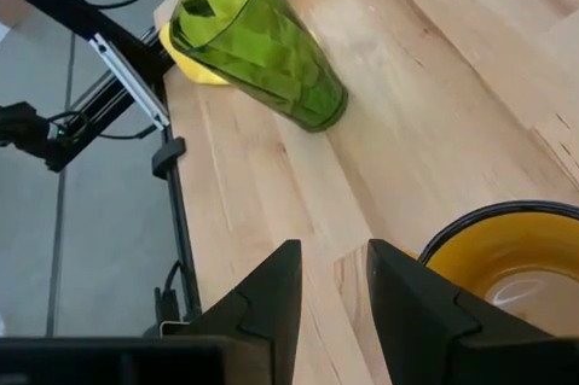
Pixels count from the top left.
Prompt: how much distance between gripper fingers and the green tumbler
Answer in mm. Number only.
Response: 213

